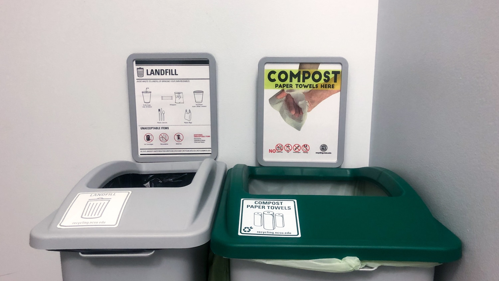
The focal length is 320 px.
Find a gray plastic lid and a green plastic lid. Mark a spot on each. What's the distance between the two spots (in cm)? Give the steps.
Gray plastic lid: at (140, 210), depth ≈ 67.1 cm
Green plastic lid: at (329, 220), depth ≈ 66.7 cm
Offset across the image ≈ 40.0 cm
Depth offset = 67.1 − 66.7 = 0.4 cm
Straight-line distance = √(offset across the image² + depth offset²) = √(40.0² + 0.4²) = 40.0 cm
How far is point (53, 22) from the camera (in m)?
0.940
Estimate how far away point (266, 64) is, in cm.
94.0
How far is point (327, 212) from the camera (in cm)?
68.5
